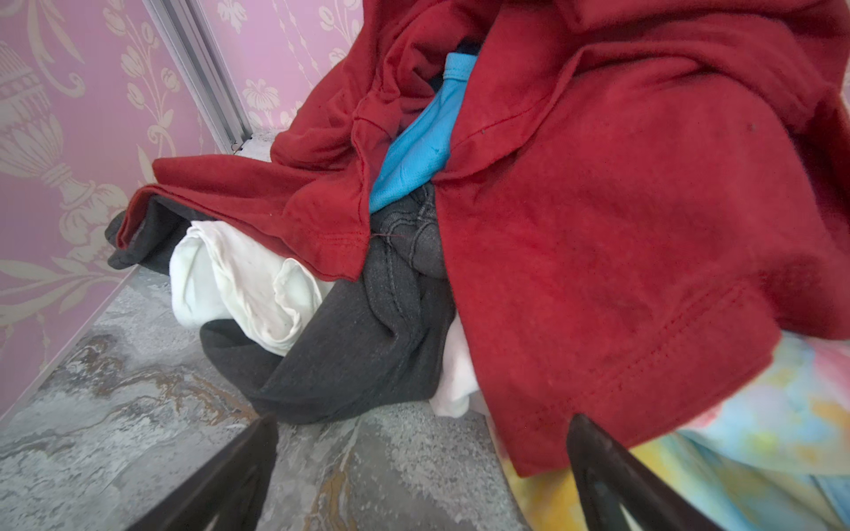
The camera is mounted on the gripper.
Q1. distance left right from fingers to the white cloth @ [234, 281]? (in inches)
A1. Around 3.4 inches to the left.

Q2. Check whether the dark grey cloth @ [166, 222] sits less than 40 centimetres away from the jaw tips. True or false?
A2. true

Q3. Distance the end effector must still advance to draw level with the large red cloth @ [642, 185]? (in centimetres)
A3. The large red cloth @ [642, 185] is 5.2 centimetres ahead.

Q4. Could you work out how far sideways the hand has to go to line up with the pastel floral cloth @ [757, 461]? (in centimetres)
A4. 11.4 centimetres to the right, roughly.

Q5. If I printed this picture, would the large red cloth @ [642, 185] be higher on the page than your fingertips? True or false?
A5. True.

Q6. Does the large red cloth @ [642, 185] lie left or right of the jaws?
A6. My answer: right.

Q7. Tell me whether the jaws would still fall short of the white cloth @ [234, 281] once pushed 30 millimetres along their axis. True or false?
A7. true

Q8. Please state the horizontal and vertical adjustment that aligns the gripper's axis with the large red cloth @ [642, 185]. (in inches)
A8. The in-plane displacement from the gripper axis to the large red cloth @ [642, 185] amounts to 3.4 inches to the right and 2.4 inches up.

